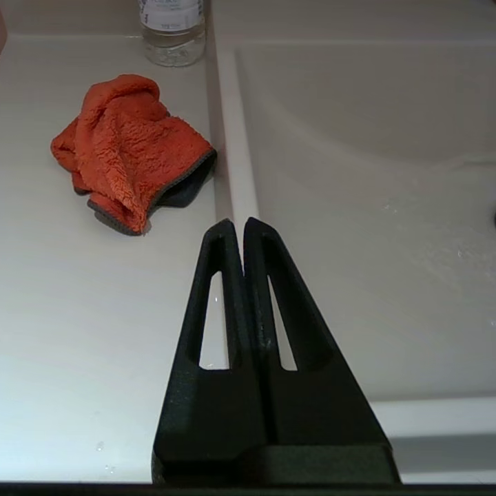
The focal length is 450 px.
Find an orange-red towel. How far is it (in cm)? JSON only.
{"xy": [136, 157], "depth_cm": 32.5}
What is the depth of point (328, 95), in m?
0.431
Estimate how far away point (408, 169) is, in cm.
46.2
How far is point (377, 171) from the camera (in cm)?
45.6
